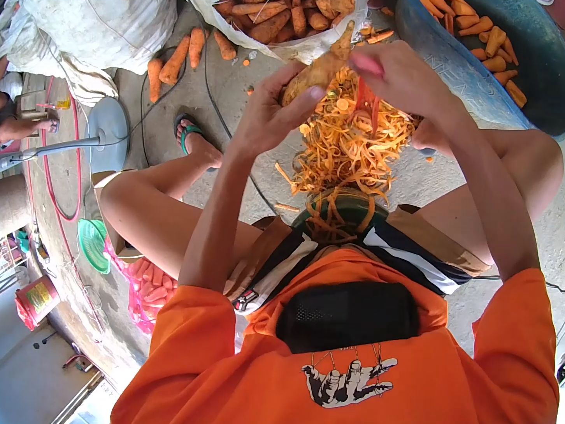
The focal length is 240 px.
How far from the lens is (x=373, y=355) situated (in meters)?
0.207

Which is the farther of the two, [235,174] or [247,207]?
[247,207]

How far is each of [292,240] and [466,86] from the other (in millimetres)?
652

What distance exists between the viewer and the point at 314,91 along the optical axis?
0.809 feet

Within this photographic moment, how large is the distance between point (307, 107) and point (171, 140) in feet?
2.516

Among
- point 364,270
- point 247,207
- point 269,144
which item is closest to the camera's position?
point 269,144

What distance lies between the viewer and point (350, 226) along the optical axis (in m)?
0.477

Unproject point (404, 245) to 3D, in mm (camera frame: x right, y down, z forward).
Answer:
(204, 56, 363)

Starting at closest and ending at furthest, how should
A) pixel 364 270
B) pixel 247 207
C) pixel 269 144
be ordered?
1. pixel 269 144
2. pixel 364 270
3. pixel 247 207

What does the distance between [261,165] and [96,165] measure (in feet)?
2.949

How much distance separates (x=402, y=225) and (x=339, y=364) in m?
0.261

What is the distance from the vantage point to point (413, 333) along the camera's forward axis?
0.286 metres

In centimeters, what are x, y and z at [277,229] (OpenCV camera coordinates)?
(-0.9, 3.2, 43.3)

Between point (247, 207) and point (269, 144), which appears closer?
point (269, 144)

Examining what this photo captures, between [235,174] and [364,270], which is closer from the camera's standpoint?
[235,174]

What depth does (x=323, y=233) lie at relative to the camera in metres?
0.493

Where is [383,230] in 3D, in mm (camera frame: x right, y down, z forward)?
(188, 35, 423)

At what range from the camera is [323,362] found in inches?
8.30

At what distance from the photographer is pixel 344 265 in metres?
0.351

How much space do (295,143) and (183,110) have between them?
1.482ft

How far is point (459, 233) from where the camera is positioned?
0.298m

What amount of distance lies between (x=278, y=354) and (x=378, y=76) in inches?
13.71

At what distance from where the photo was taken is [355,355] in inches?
8.39
